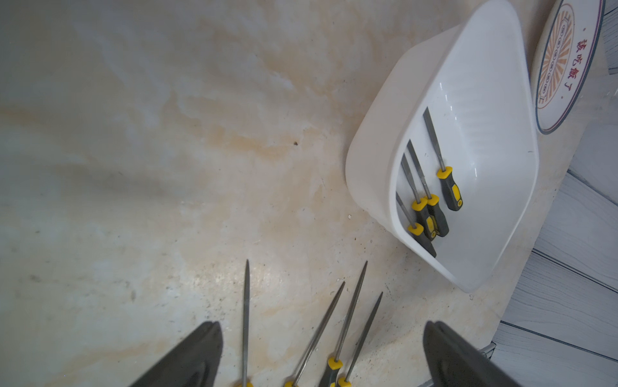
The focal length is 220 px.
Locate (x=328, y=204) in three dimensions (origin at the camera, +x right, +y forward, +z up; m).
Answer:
(0.018, 0.189, -0.009)

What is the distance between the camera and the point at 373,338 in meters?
0.278

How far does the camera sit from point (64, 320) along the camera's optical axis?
0.119 m

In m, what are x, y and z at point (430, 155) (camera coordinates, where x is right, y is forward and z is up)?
(0.133, 0.234, 0.038)

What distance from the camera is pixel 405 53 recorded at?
17.6cm

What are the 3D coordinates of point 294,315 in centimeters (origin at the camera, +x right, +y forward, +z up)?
(-1.3, 20.1, -10.8)

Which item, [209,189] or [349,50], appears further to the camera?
[349,50]

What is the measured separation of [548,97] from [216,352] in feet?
1.730

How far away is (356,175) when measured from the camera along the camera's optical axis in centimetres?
16.2

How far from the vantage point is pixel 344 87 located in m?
0.168

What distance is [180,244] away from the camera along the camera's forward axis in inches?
5.46

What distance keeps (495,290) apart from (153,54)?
0.699 metres

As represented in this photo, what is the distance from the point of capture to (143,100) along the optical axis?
4.50 inches

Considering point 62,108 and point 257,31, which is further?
point 257,31

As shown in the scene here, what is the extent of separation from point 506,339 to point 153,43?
92.8cm

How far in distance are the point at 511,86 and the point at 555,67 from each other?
265 mm

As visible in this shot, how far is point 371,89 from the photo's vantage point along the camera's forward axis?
180 mm

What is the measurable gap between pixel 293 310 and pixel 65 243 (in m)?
0.160

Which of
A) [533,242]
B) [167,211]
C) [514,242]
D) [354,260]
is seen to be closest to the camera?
[167,211]

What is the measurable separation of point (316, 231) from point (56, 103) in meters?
0.164

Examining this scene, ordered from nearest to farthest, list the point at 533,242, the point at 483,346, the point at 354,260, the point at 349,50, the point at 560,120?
the point at 349,50 < the point at 354,260 < the point at 560,120 < the point at 533,242 < the point at 483,346

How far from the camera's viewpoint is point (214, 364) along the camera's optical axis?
8.8 centimetres

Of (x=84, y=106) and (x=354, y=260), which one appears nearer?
(x=84, y=106)
